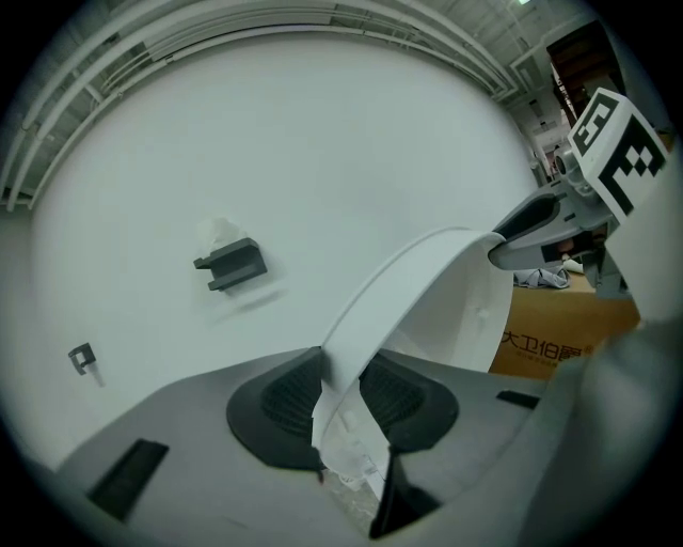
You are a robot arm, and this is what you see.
farther one between the spot at pixel (456, 191) and the spot at pixel (314, 147) = the spot at pixel (456, 191)
the dark bracket seen at (231, 263) z distance from camera = 17.3 inches
the spot at pixel (256, 260) vs the spot at pixel (345, 298) farther = the spot at pixel (345, 298)
distance from camera to the spot at pixel (328, 126) = 20.3 inches
greater camera distance (the spot at pixel (229, 349), the spot at pixel (415, 189)) = the spot at pixel (415, 189)
3D distance between the spot at pixel (415, 189) and the dark bracket seen at (231, 263) = 30.0 inches
